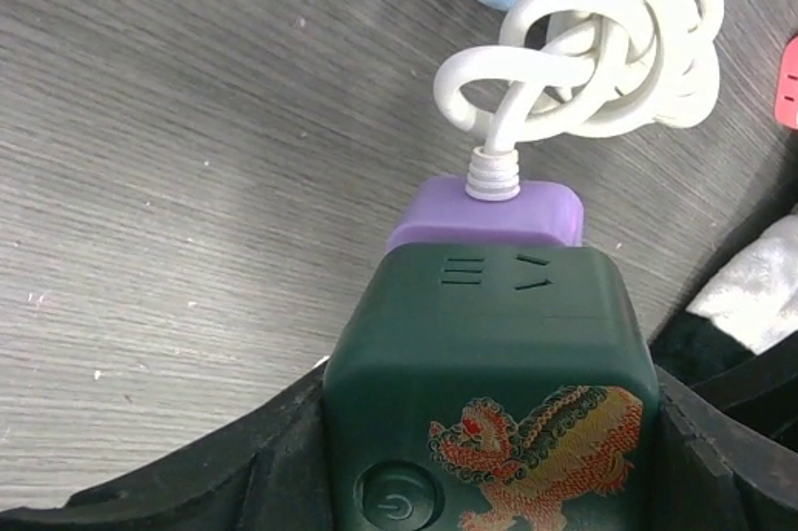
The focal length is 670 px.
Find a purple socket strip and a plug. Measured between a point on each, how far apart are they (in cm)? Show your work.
Purple socket strip: at (486, 216), depth ≈ 17.2 cm
Plug: at (493, 432), depth ≈ 11.1 cm
Difference across the image ≈ 4.3 cm
Depth difference = 17.2 - 11.1 = 6.1 cm
Total distance = √(difference across the image² + depth difference²) = √(4.3² + 6.1²) = 7.5 cm
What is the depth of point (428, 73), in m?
0.242
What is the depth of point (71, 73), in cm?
17.6
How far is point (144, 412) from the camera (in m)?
0.233
